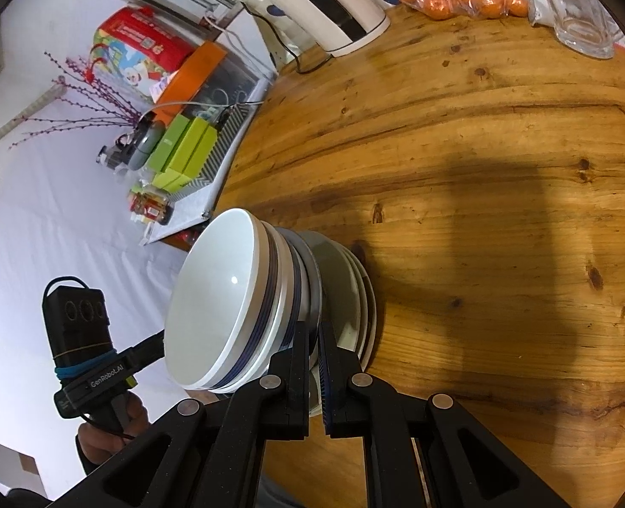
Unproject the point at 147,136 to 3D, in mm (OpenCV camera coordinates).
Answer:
(-396, -288, 493)

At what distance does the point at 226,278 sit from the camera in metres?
0.178

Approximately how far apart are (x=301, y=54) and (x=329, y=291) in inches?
24.50

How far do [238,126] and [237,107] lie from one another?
5.4 centimetres

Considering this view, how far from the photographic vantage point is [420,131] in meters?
0.199

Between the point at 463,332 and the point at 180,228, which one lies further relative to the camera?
the point at 180,228

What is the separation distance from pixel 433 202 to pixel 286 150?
240mm

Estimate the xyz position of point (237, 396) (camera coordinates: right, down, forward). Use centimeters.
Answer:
(-2.2, 4.3, 6.8)

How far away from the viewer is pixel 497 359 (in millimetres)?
109

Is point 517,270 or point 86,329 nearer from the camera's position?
point 517,270

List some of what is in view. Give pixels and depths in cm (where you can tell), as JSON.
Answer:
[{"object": "glass mug", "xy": [581, 32]}, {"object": "white kettle", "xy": [331, 11]}, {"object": "grey-rimmed plate", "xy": [313, 287], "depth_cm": 13.5}]

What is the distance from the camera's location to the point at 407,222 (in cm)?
18.2

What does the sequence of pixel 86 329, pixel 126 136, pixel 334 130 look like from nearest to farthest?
pixel 86 329 → pixel 334 130 → pixel 126 136

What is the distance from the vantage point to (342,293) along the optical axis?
155 mm

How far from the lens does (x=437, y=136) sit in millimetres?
185

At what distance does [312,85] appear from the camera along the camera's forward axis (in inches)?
15.08

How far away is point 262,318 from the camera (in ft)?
0.365

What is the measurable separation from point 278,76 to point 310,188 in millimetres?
462
